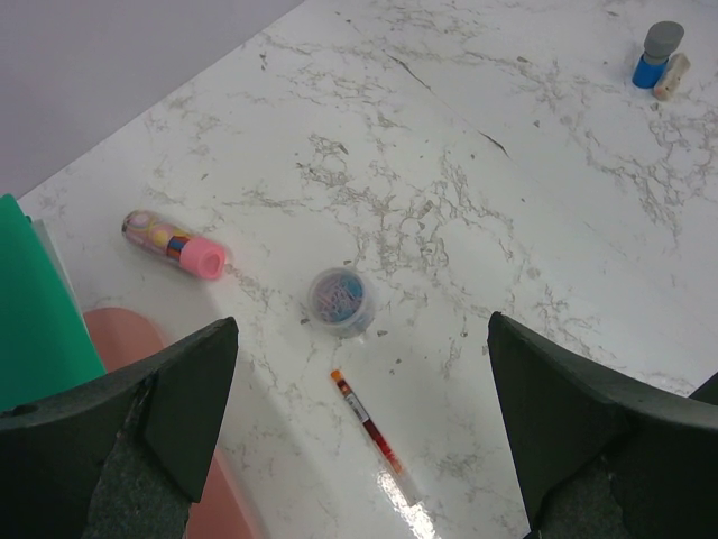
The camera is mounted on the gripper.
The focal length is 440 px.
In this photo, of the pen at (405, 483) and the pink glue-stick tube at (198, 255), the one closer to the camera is the pen.
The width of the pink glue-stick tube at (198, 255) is 4 centimeters.
